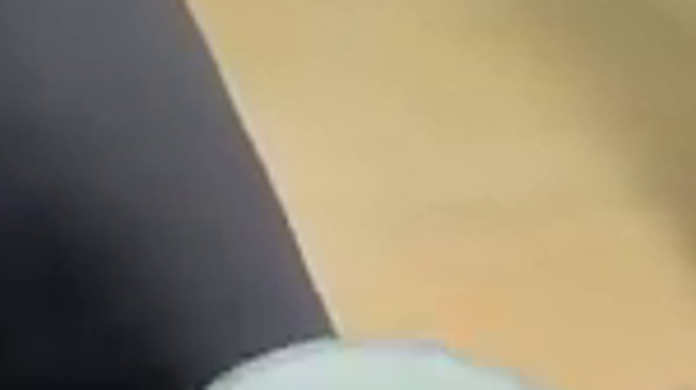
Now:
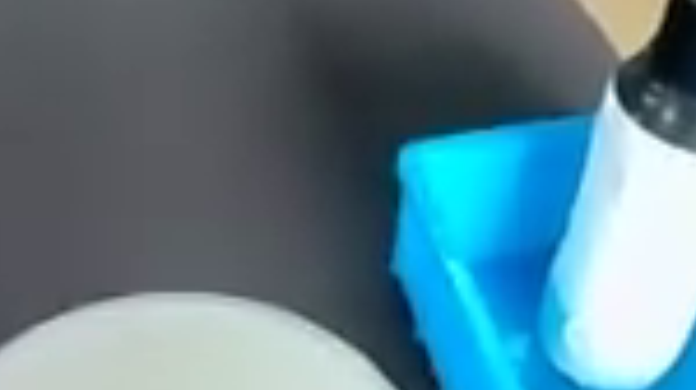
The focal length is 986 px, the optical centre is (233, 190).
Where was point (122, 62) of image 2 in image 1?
out of view
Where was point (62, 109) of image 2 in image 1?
out of view
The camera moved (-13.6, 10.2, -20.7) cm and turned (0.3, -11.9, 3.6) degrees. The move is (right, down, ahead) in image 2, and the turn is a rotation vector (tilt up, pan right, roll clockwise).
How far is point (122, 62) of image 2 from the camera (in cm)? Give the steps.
Same point in image 1: out of view, so can't triangulate
Depth by eye ~ 55.0 cm
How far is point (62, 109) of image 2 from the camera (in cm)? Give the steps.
Same point in image 1: out of view, so can't triangulate
Depth by eye ~ 52.1 cm
